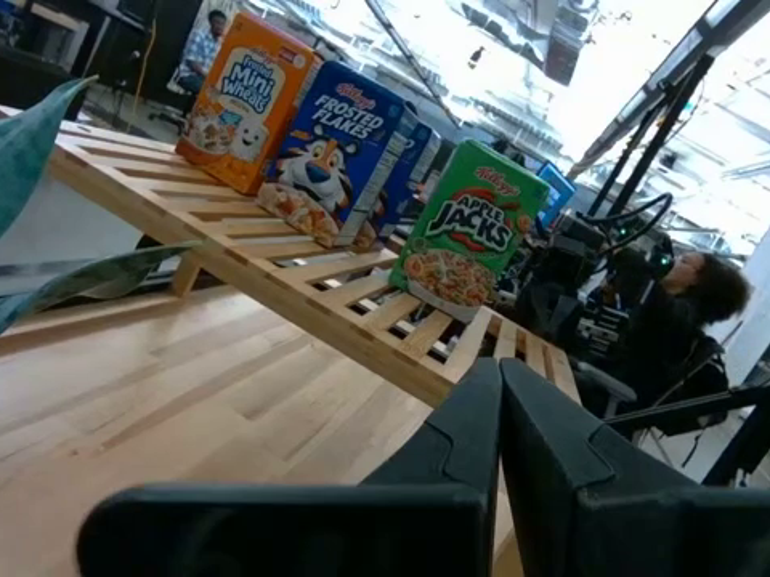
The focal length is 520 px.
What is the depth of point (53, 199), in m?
2.594
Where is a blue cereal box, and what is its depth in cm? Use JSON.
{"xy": [353, 122], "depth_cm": 39.3}
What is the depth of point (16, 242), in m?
2.061
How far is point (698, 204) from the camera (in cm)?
491.1
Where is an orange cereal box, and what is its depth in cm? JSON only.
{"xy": [265, 66], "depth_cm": 39.3}
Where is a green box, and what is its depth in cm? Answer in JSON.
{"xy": [486, 201], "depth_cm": 44.2}
